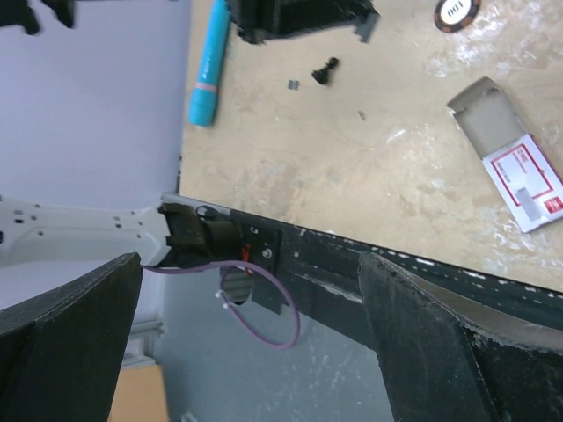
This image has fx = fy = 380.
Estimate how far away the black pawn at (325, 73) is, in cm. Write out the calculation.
True size ≈ 3.3 cm
Edge pixels: (316, 81), (338, 63)
Apparent size = √((338 - 316)² + (81 - 63)²) = 28 px
Distance = focal length · true size / apparent size = 380 · 3.3 / 28 = 44.8 cm
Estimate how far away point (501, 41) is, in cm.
31.6
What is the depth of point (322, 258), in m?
0.473
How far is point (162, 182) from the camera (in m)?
0.831
